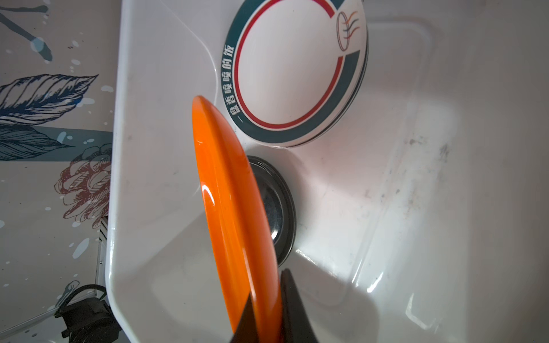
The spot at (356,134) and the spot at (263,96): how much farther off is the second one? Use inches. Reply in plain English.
Behind the spot at (356,134), at a greater camera distance, sits the spot at (263,96), by 1.4 inches.

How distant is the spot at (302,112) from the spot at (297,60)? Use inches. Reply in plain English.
Measured in 3D, the distance from the spot at (297,60) to the spot at (302,112) is 2.3 inches.

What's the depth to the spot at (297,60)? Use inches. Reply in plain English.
The range from the camera to the spot at (297,60) is 8.8 inches.

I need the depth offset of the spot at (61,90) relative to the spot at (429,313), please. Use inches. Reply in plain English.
Subtracting the depth of the spot at (429,313) from that of the spot at (61,90) gives 11.2 inches.

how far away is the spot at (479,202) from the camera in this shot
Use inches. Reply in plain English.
From the look of it, the spot at (479,202) is 6.4 inches from the camera.

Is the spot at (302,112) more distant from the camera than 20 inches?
no

